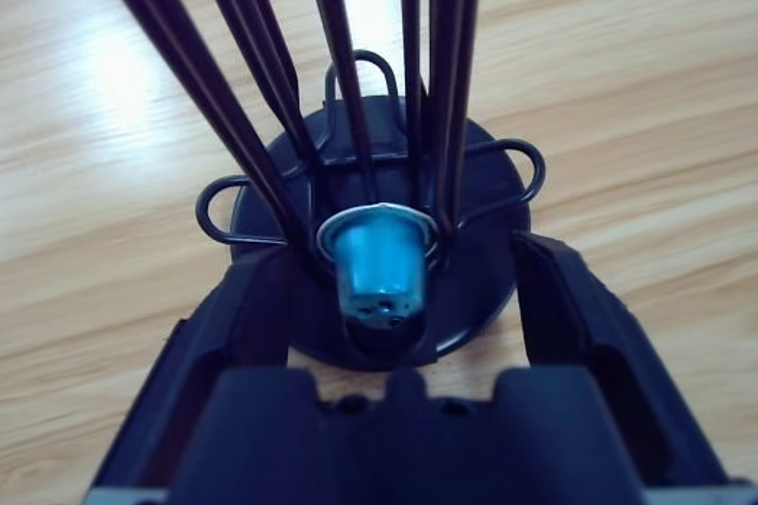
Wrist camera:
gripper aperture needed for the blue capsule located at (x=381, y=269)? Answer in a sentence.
The physical width of the blue capsule located at (x=381, y=269) comes out to 2.7cm.
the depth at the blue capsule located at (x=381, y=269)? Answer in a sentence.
The estimated depth of the blue capsule located at (x=381, y=269) from the camera is 11.7cm.
